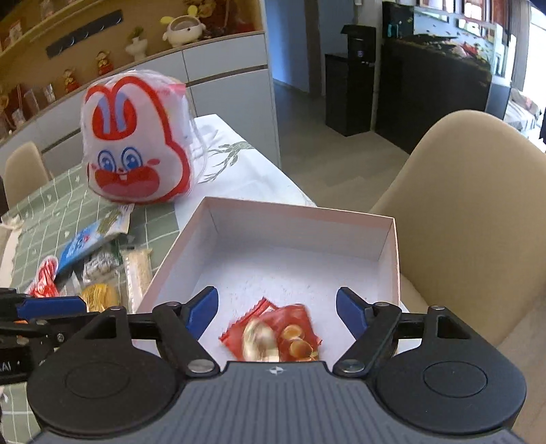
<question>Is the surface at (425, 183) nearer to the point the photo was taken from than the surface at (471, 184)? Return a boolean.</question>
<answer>False</answer>
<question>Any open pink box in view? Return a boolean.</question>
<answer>True</answer>
